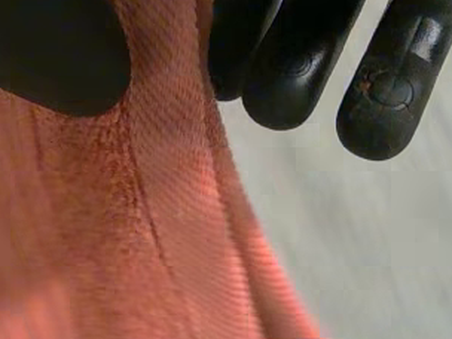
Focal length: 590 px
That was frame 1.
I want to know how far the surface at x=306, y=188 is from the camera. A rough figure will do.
0.59m
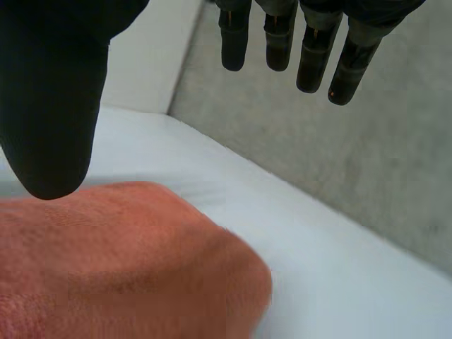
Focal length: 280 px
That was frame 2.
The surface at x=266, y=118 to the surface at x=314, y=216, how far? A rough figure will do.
0.30m
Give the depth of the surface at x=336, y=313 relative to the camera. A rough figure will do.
0.32m
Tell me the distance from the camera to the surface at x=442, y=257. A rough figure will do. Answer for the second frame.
0.52m
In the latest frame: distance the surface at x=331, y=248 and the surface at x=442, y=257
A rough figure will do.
0.25m
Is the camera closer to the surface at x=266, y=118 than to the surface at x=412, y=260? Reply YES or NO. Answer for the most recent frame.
NO
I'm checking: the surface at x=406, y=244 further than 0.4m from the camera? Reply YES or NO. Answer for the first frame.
YES
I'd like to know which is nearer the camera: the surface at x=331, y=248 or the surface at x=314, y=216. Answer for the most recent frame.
The surface at x=331, y=248
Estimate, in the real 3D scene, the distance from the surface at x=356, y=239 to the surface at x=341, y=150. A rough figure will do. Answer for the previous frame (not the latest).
0.09m
